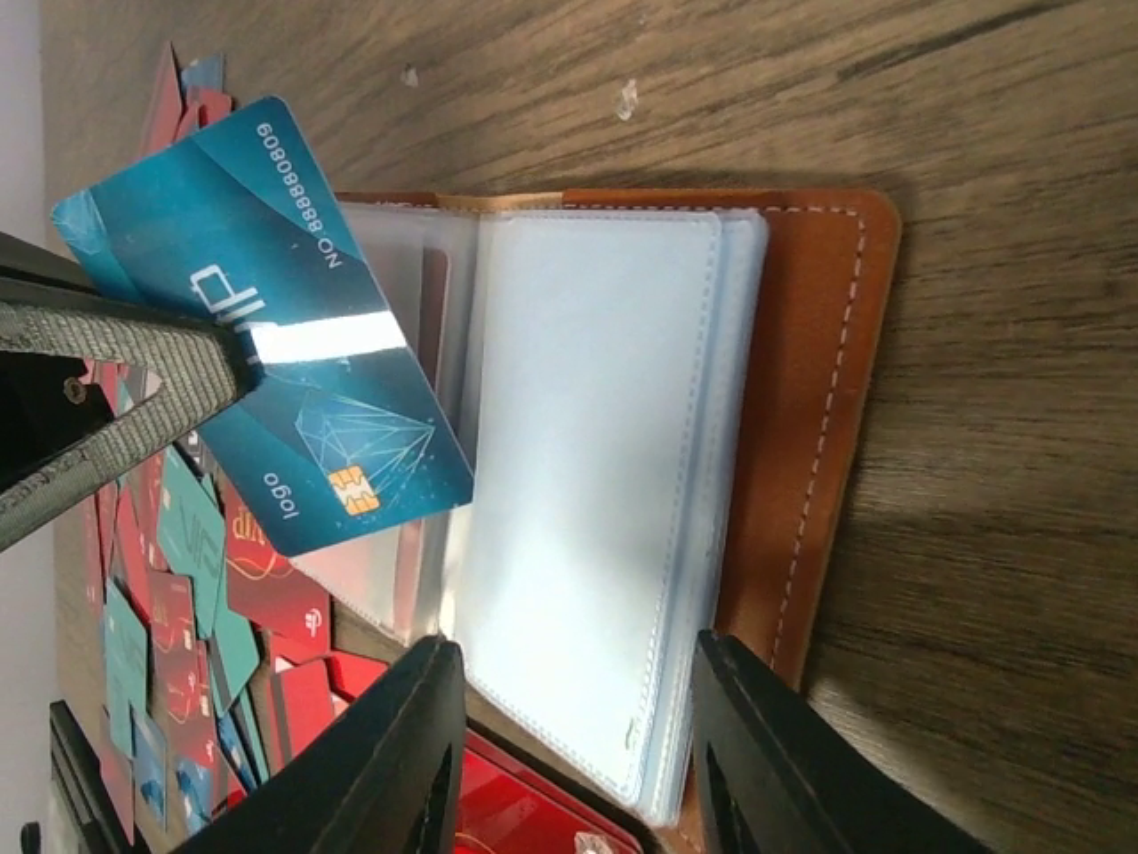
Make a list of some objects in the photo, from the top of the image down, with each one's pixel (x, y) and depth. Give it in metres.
red plastic card: [166, 109], 0.317 m
brown leather card holder: [831, 258], 0.093 m
red plastic card: [130, 545], 0.393 m
red plastic card: [93, 557], 0.469 m
red plastic card: [264, 588], 0.243 m
red plastic card: [299, 698], 0.224 m
red plastic card: [191, 725], 0.312 m
red plastic card: [114, 769], 0.439 m
red plastic card: [505, 806], 0.148 m

